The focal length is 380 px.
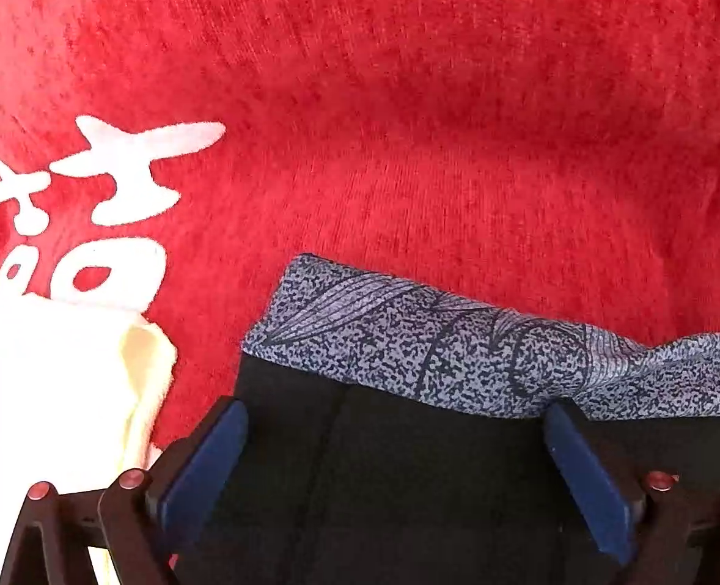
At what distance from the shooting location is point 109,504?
0.059m

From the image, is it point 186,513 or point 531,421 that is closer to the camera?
point 186,513

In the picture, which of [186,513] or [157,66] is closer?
[186,513]

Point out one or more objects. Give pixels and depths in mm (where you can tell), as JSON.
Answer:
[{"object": "red blanket", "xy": [451, 91]}, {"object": "speckled grey waistband", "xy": [451, 348], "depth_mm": 115}]

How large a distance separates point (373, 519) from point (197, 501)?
5.0 centimetres

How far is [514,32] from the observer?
3.45 inches

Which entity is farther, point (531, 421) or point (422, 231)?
point (422, 231)

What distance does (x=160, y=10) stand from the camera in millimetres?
95

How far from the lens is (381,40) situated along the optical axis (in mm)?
101

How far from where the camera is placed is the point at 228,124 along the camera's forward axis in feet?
0.484

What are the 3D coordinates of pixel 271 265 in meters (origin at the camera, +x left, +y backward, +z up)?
(0.037, -0.156, 0.011)

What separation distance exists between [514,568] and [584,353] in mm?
69

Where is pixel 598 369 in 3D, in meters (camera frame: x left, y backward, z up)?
(-0.074, -0.100, -0.024)

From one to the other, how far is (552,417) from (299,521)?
0.082 meters

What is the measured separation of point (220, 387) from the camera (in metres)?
0.139

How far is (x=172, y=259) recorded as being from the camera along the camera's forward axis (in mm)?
177

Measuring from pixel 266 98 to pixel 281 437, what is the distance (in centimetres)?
12.4

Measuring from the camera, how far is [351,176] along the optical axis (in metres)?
0.159
